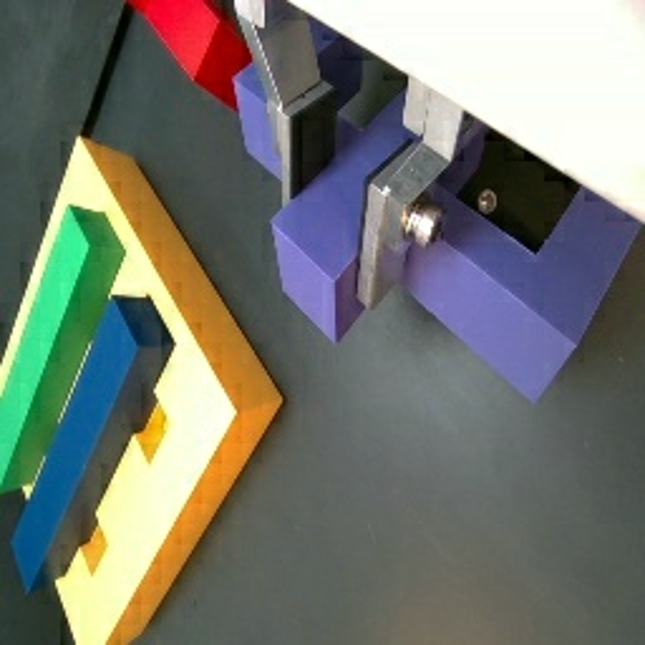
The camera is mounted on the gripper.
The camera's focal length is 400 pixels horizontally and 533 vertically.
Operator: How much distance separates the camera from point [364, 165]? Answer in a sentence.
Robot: Looking through the camera, point [364, 165] is about 15.9 centimeters away.
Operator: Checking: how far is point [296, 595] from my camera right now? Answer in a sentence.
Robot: The depth of point [296, 595] is 27.7 centimeters.
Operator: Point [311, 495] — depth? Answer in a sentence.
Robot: The distance between the lens and point [311, 495] is 27.2 centimeters.
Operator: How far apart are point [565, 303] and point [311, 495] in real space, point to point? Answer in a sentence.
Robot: Point [565, 303] and point [311, 495] are 19.2 centimeters apart.
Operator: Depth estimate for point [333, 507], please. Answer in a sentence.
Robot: The estimated depth of point [333, 507] from the camera is 26.3 centimeters.
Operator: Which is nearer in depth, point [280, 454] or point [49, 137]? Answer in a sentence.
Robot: Weighing point [280, 454] against point [49, 137] for camera distance, the nearer is point [280, 454].
